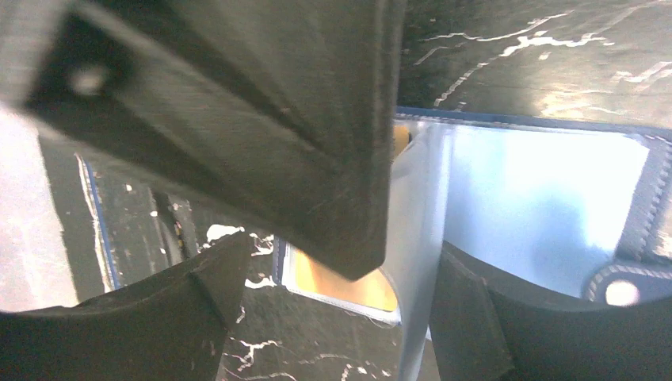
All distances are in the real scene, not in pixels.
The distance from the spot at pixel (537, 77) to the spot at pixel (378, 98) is 101 mm.
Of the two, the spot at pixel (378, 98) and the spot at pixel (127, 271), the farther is the spot at pixel (127, 271).
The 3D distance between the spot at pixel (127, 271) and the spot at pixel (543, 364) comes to 286 mm.
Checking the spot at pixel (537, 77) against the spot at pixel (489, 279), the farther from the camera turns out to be the spot at pixel (537, 77).
